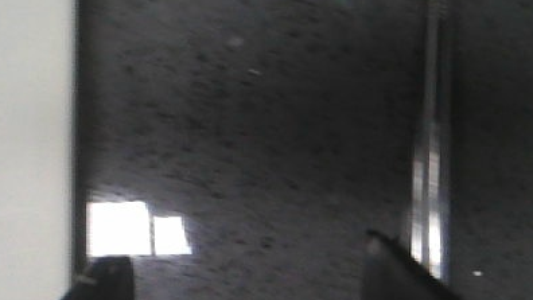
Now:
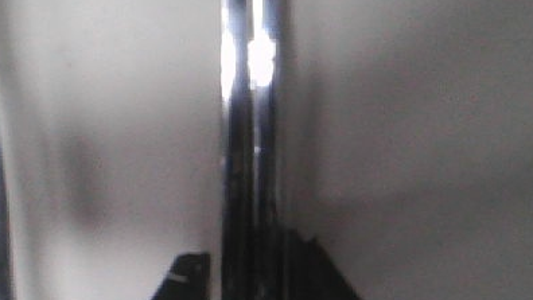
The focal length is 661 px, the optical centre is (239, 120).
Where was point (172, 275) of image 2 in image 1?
on the gripper
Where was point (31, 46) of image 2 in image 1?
out of view
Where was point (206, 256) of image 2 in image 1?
on the gripper
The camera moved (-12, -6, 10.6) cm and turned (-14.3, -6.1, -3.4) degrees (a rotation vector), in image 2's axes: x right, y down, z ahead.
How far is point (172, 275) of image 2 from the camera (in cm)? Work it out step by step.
Same point in image 1: it moves with the camera, so can't triangulate
Depth ≈ 10.3 cm
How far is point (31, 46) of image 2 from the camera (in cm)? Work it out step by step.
Same point in image 1: out of view, so can't triangulate
Depth ≈ 11.7 cm
